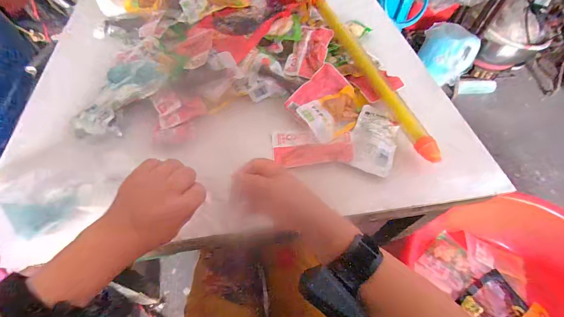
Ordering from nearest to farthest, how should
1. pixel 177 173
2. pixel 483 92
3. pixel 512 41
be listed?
pixel 177 173
pixel 512 41
pixel 483 92

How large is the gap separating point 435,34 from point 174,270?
4.104 ft

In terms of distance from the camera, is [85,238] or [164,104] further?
[164,104]

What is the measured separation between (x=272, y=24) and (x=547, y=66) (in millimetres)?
1422

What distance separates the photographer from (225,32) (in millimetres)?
536

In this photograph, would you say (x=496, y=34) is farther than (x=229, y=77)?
Yes

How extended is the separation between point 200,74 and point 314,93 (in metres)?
0.211

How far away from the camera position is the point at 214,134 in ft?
1.493

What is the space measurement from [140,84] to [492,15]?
123.4 cm

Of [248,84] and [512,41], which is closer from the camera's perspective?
[248,84]

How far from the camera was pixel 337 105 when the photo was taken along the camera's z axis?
49.4cm

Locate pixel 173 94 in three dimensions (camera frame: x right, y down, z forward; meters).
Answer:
(-0.192, -0.112, 0.476)

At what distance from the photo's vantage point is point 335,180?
0.410m

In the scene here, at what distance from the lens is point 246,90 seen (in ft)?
1.631

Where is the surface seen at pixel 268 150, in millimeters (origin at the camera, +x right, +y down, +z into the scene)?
(-23, -13, 450)

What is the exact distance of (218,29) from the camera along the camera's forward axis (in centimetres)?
53.6

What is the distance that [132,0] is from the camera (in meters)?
0.636

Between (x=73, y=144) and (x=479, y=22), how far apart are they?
4.461ft

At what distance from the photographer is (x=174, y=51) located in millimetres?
518

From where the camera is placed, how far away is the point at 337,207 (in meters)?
0.401

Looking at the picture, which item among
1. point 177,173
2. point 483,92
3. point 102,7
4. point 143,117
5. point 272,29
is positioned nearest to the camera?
point 177,173

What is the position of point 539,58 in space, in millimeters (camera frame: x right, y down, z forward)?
(1196, -464, 1256)

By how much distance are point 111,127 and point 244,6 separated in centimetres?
37.2
